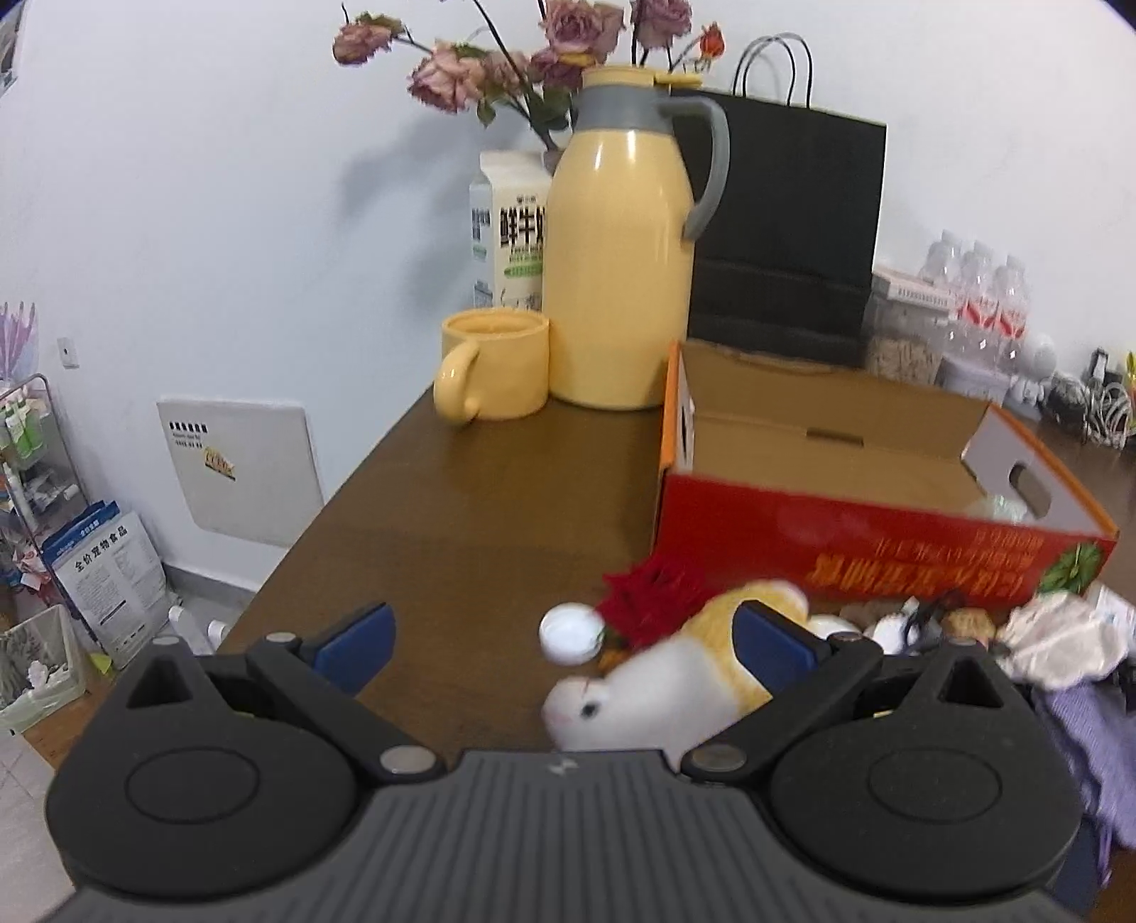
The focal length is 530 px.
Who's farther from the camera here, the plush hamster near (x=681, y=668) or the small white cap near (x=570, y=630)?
The small white cap
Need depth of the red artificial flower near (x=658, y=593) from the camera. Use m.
0.233 meters
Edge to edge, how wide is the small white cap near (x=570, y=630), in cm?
3.1 centimeters
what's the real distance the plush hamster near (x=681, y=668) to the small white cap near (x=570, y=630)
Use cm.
7.6 centimeters
